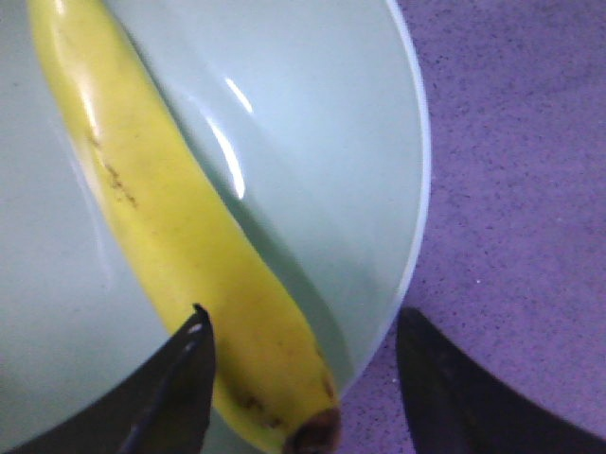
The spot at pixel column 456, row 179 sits 30 centimeters from the camera.
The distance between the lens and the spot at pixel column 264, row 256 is 21 centimeters.
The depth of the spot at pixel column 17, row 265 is 18 centimeters.
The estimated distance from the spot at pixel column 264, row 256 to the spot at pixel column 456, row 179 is 16 centimeters.
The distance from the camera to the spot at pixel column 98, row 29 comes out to 16 centimeters.
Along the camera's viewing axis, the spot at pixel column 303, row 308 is 19 centimeters out.
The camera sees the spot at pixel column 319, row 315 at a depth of 18 centimeters.
